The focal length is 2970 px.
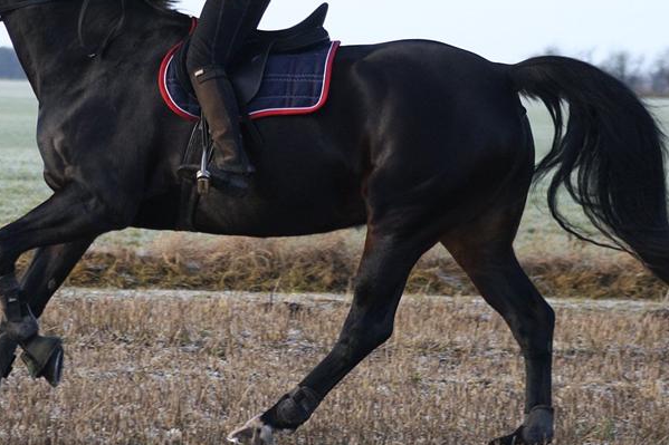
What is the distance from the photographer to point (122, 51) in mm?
14287

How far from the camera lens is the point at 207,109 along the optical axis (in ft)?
44.3

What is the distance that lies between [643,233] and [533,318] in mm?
686

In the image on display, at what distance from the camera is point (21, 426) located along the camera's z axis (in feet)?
46.2

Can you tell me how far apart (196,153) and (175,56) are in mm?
592

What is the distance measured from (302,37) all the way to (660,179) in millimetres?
1983

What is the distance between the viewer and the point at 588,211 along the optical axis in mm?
14709

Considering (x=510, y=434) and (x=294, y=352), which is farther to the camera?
(x=294, y=352)

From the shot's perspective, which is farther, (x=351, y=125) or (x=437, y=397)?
(x=437, y=397)

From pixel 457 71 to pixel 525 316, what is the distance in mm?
1372

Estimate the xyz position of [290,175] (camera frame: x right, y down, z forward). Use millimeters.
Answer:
(-202, -217, 13781)

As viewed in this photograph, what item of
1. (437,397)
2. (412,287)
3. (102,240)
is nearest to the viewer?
(437,397)

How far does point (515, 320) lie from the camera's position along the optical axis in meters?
14.7

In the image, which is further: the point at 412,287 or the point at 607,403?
the point at 412,287

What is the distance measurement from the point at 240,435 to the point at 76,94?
1867 millimetres

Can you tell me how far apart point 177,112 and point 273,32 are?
0.72m

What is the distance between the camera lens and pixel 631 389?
17.4 meters

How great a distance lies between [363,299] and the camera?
45.8 ft

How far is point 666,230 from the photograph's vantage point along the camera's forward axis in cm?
1465

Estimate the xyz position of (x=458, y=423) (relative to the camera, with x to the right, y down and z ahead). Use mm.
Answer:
(628, 1019, 15133)

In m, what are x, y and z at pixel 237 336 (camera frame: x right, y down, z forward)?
(-0.65, 0.76, 19.96)

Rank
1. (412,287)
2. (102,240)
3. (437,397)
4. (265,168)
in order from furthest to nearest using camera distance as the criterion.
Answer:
(102,240) → (412,287) → (437,397) → (265,168)

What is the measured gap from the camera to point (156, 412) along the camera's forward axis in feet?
48.9
